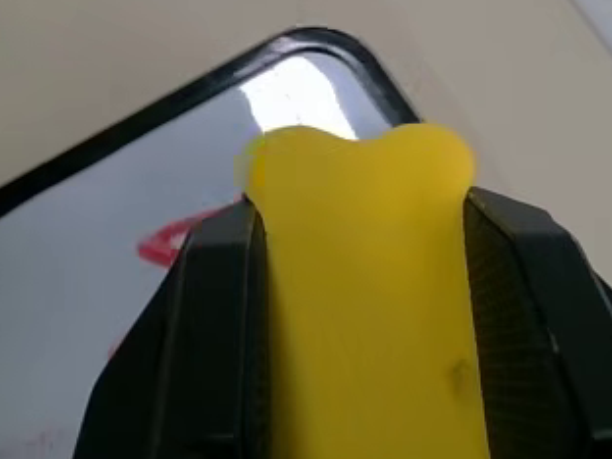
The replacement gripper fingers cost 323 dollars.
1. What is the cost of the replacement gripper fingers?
The replacement gripper fingers cost 323 dollars.
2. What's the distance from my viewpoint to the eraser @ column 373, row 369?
The camera is 8.8 centimetres from the eraser @ column 373, row 369.
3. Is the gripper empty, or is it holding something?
The gripper is holding a yellow object.
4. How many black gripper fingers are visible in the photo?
Two black gripper fingers are visible.
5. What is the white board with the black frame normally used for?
Writing and drawing with erasable markers
